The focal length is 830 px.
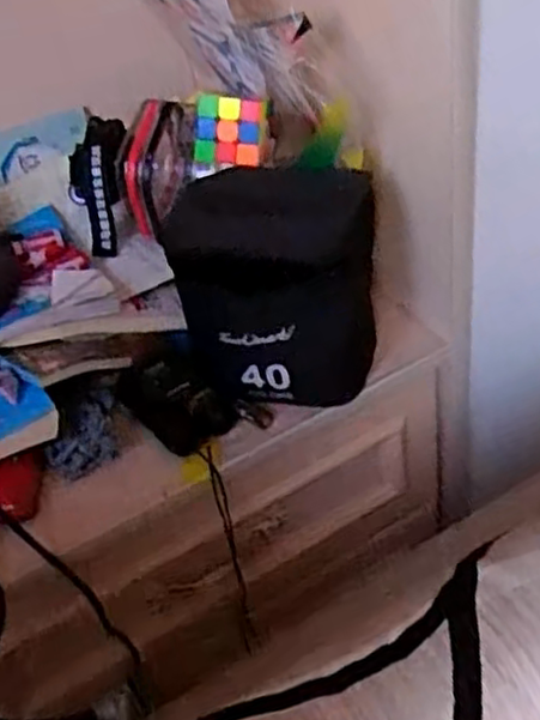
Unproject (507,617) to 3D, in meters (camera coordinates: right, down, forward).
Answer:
(0.131, 0.140, 0.470)

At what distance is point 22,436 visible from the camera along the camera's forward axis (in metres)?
0.622

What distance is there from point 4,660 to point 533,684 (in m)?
0.400

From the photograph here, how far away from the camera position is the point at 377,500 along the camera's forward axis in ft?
2.568

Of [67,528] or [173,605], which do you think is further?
[173,605]

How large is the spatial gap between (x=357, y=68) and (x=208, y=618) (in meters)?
0.487

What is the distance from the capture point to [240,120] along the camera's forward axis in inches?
26.07

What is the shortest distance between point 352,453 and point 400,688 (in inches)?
11.38

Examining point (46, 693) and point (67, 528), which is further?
point (46, 693)

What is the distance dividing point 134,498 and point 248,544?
0.128 m

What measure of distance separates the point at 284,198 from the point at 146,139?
0.569 ft

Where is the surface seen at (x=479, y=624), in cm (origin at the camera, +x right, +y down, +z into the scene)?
(11.5, 14.3, 46.8)

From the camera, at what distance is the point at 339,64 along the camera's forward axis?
0.671 m

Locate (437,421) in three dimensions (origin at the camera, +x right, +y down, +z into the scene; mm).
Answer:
(152, 53, 758)

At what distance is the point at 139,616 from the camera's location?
2.227 ft

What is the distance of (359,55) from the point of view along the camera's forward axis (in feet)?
2.292

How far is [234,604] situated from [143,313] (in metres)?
0.263

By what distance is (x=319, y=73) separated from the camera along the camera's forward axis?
0.656 meters

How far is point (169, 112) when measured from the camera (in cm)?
72.8

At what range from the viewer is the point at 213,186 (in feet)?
2.177
